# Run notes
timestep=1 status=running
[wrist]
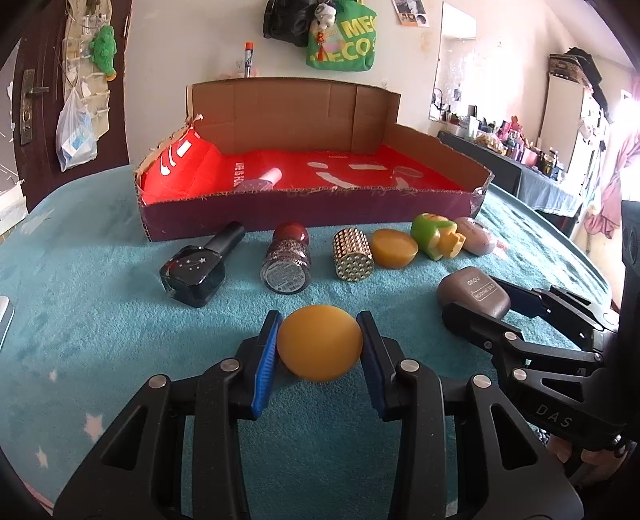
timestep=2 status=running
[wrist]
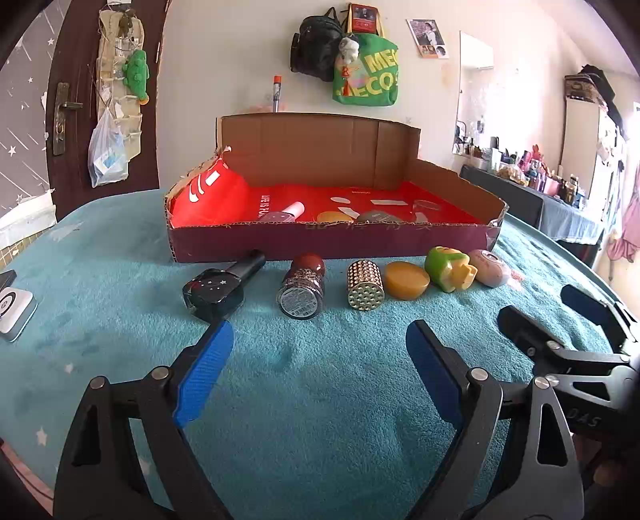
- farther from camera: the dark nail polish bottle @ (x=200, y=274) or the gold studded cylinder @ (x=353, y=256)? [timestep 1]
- the gold studded cylinder
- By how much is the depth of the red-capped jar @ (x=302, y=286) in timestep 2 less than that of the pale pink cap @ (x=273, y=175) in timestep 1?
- 10.6cm
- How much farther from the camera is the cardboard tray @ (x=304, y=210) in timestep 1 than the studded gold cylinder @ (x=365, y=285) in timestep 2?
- 3.5cm
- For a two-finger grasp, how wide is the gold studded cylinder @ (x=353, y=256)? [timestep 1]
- 2.5cm
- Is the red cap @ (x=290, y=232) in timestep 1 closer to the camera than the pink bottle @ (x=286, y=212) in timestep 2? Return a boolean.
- true
